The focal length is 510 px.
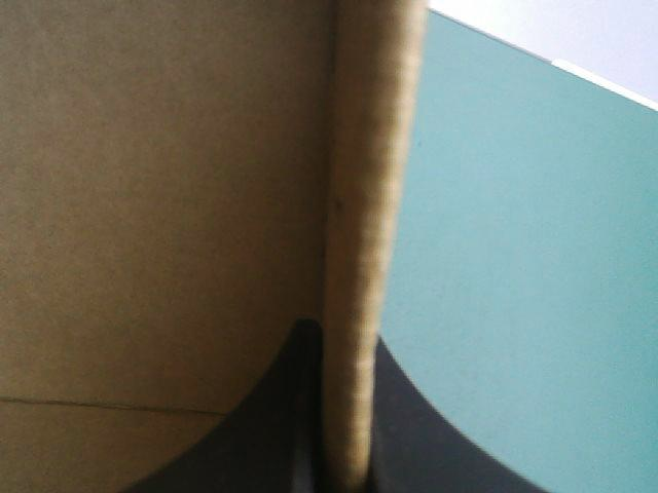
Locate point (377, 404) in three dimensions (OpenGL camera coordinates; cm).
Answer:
(0.8, -2.9, -8.2)

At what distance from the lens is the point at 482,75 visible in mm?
479

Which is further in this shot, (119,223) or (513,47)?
(513,47)

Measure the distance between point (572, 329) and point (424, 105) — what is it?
0.23 m

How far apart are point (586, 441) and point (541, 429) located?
44 millimetres

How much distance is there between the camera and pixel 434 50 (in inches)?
18.41

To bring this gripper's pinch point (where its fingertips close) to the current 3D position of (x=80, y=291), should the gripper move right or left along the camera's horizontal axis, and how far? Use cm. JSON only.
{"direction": "left", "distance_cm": 8.2}

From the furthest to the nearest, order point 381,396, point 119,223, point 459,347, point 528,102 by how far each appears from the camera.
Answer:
point 528,102 > point 459,347 > point 119,223 > point 381,396

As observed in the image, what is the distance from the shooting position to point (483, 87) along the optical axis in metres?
0.48

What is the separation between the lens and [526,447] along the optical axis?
39.7 centimetres

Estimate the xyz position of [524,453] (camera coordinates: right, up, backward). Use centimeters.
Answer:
(15.2, -17.8, -39.5)

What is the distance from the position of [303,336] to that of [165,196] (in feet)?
0.25

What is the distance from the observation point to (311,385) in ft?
0.29

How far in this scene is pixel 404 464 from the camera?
0.214 feet

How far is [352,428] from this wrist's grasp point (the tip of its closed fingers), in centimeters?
4.2

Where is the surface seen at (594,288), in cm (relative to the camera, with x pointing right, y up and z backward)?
(23.8, -5.9, -45.7)

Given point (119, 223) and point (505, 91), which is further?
point (505, 91)

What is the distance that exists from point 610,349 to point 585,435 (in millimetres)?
78

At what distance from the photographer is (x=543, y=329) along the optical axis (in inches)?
16.91

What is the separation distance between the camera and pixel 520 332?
1.384ft

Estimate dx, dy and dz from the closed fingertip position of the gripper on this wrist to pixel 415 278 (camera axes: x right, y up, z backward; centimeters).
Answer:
(6.9, -1.3, -28.1)

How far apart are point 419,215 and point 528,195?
11.4 centimetres

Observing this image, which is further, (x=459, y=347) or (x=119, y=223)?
(x=459, y=347)

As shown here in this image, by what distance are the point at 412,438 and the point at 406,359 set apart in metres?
0.32

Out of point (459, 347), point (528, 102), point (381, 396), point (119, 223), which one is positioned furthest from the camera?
point (528, 102)

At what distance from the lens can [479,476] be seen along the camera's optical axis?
0.207 ft

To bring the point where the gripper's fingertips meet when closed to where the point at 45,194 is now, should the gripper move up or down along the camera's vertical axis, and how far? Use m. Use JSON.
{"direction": "up", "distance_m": 0.041}
